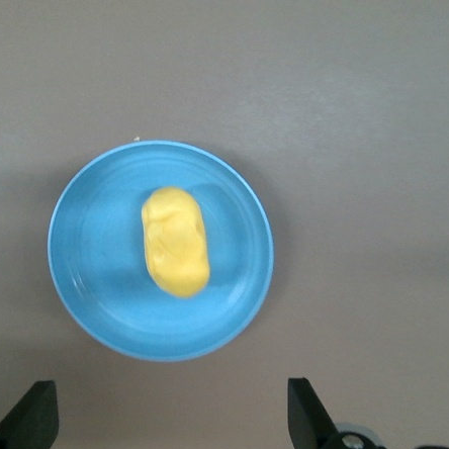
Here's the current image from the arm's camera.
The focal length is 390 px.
Distance from the jaw tips to the potato along the approach axis? No need to be exact. Reply in plain English.
=> I'd say 15 centimetres.
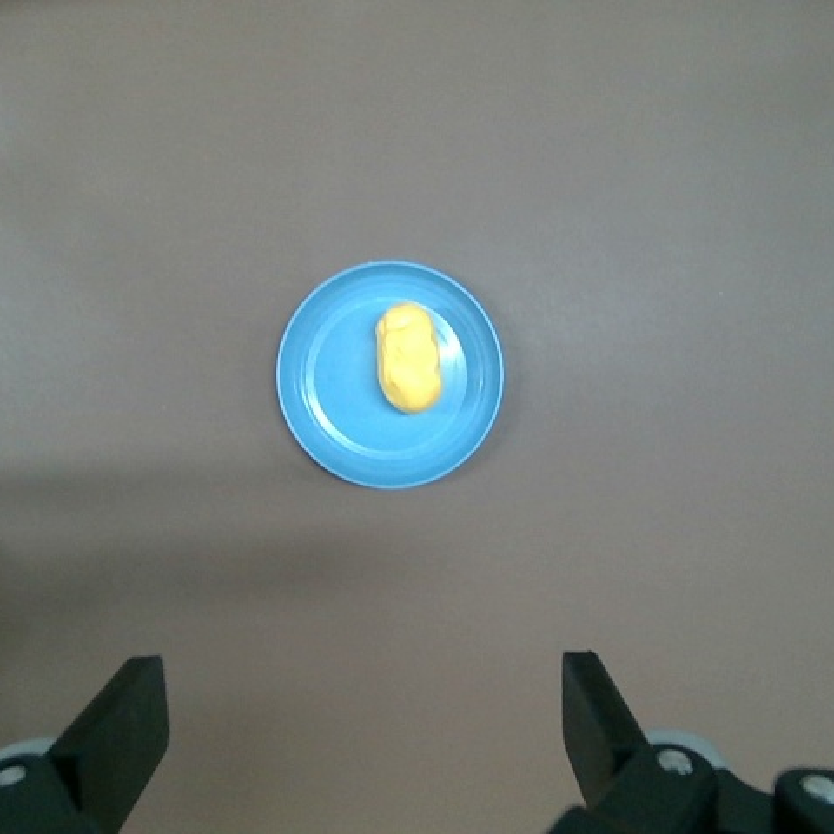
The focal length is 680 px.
Distance from the jaw tips to the potato along the approach axis? No need to be exact. Reply in plain English.
=> I'd say 40 centimetres.
